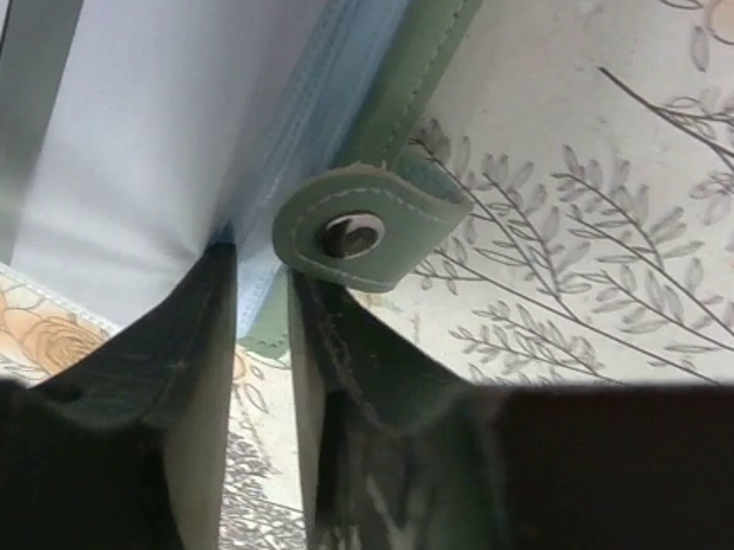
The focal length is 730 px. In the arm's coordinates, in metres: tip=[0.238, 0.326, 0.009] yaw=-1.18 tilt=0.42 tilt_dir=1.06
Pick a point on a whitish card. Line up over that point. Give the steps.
Whitish card: pixel (135, 78)
Spot straight below the gripper: (262, 260)
Error right in the image ~ -0.020 m
Error up in the image ~ 0.042 m
Image right, in the arm's axes = (cos(yaw), sin(yaw)) = (cos(-1.18), sin(-1.18)) = (0.381, -0.925)
Image up, in the arm's axes = (-sin(yaw), cos(yaw)) = (0.925, 0.381)
Move = error right * image right + error up * image up = -0.020 * (0.381, -0.925) + 0.042 * (0.925, 0.381) = (0.031, 0.035) m
New position = tip + move = (0.238, 0.326) + (0.031, 0.035) = (0.269, 0.361) m
Distance to move = sqrt(0.031**2 + 0.035**2) = 0.047 m
Already lined up (within 0.02 m)? 0.047 >= 0.02, so no
